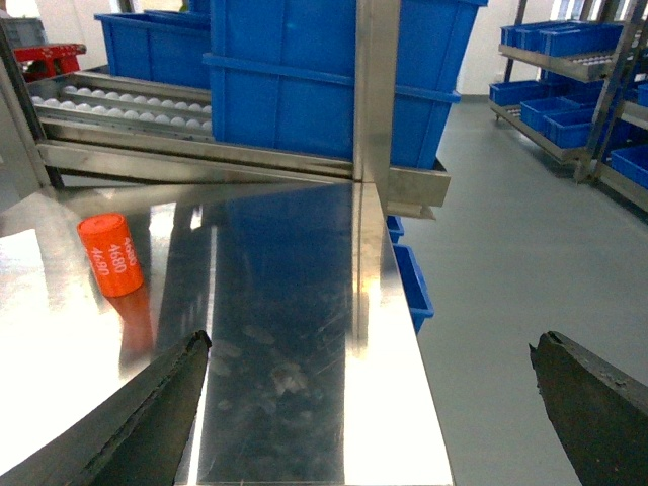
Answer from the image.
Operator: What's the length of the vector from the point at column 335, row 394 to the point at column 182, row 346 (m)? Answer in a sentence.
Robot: A string stretched from the point at column 335, row 394 to the point at column 182, row 346 would measure 0.269 metres.
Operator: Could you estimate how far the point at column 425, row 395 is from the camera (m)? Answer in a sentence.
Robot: The point at column 425, row 395 is at a depth of 0.340 metres.
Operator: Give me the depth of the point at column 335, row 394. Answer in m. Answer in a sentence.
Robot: Relative to the camera, the point at column 335, row 394 sits at a depth of 0.341 metres.
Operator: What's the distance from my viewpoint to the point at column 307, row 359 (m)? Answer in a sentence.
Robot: The point at column 307, row 359 has a depth from the camera of 0.376 metres.
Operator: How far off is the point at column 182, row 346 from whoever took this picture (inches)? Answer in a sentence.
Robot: The point at column 182, row 346 lies at roughly 3.7 inches from the camera.
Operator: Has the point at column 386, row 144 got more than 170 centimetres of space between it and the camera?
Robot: no
